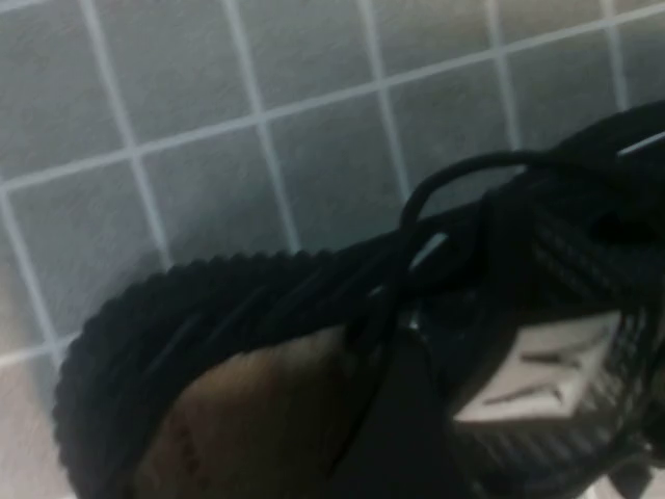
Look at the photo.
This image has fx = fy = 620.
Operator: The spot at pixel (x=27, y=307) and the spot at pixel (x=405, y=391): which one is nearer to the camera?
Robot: the spot at pixel (x=405, y=391)
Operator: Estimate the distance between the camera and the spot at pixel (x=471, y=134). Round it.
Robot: 0.20 metres
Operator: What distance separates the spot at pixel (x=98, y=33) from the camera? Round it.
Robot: 0.18 metres
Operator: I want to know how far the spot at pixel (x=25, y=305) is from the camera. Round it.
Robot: 0.19 metres
